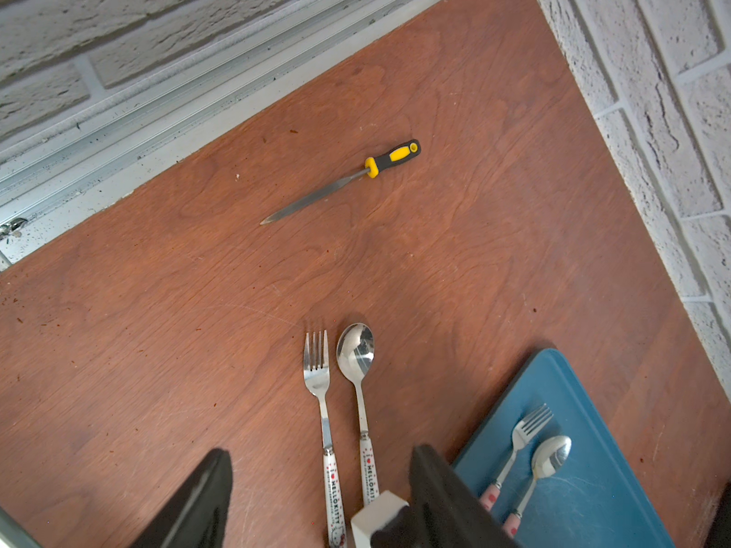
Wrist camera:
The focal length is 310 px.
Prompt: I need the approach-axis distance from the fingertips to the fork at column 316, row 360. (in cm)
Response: It's 15 centimeters.

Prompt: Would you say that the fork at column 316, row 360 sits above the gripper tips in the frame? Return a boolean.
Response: True.

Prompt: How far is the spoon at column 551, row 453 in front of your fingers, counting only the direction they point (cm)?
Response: Around 16 centimeters forward.

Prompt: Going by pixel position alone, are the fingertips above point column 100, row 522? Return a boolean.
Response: True.

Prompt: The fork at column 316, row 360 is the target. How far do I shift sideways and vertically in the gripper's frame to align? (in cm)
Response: Move the gripper 1 centimeter left and 9 centimeters down.

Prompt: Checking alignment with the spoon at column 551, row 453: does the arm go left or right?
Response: Right, as far as I can tell.

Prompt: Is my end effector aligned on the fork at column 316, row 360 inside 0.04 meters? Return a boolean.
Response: False

